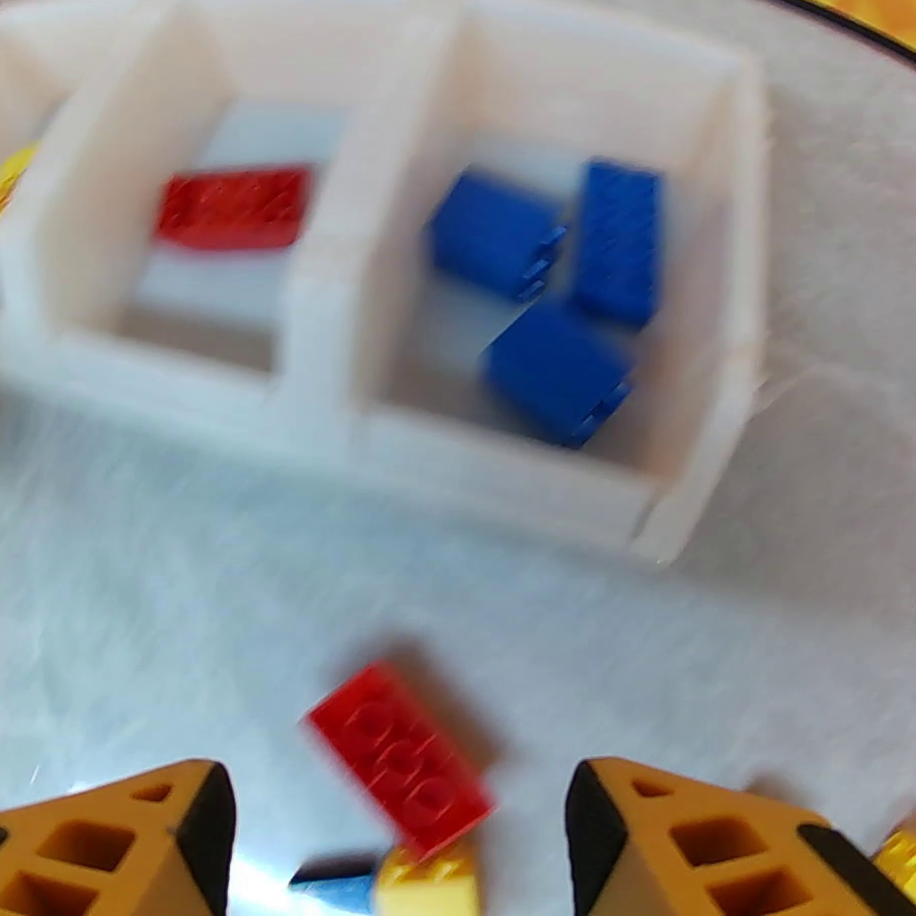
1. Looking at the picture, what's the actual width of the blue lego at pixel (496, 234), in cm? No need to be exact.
5 centimeters
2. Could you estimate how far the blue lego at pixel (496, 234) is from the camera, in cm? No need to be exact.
23 centimeters
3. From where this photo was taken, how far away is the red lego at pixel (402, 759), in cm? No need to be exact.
20 centimeters
